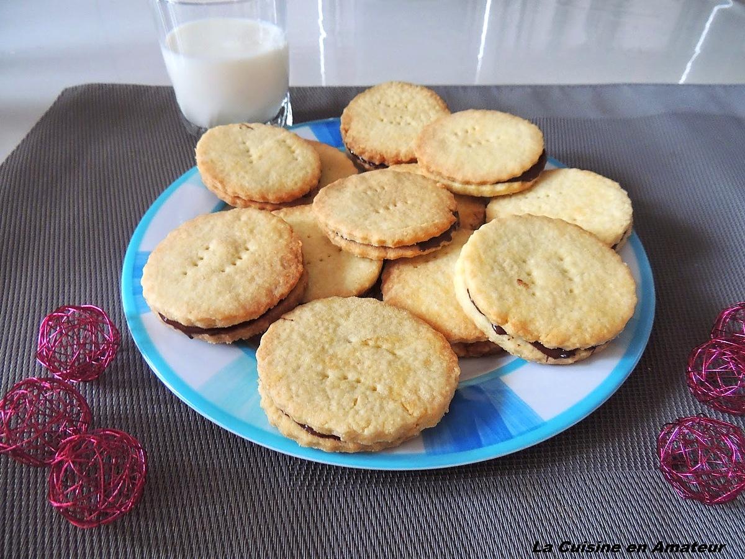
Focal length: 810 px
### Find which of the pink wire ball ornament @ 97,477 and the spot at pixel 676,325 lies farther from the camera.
the spot at pixel 676,325

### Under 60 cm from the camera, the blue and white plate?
yes

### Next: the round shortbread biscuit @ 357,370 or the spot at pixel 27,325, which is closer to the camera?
the round shortbread biscuit @ 357,370

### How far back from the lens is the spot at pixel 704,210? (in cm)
47.1 cm

